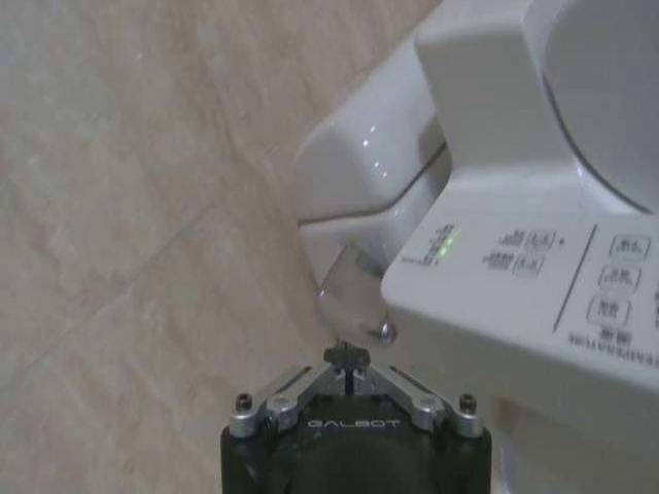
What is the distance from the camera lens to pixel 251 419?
114 mm

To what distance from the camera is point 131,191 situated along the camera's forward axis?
1.114ft

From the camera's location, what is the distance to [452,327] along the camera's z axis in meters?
0.175

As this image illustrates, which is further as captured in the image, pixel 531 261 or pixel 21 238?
pixel 21 238

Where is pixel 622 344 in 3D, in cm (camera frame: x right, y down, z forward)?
(11.0, 2.6, 12.6)

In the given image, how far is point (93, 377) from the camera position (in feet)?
1.056

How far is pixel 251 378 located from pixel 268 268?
0.333 ft

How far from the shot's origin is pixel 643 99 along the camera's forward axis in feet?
0.518

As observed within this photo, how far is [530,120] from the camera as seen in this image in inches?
7.70

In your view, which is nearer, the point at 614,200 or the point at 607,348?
the point at 607,348

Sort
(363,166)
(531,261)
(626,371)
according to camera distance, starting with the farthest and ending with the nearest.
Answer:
(363,166)
(531,261)
(626,371)

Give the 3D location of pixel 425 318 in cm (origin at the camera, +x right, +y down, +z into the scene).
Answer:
(5.1, 2.7, 18.7)

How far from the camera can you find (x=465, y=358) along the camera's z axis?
0.176m

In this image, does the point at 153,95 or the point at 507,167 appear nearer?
the point at 507,167

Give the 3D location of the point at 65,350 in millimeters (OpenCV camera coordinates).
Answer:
(-251, 68, 311)

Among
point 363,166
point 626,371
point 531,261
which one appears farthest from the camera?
point 363,166

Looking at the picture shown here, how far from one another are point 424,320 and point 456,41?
12.9 cm

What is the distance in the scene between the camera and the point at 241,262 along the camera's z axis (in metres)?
0.395

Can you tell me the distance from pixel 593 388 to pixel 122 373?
0.378 m

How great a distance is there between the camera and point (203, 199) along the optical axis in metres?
0.375

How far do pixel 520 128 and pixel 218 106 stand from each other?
0.315m

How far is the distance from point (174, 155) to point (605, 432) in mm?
386

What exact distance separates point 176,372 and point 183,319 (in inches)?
1.68
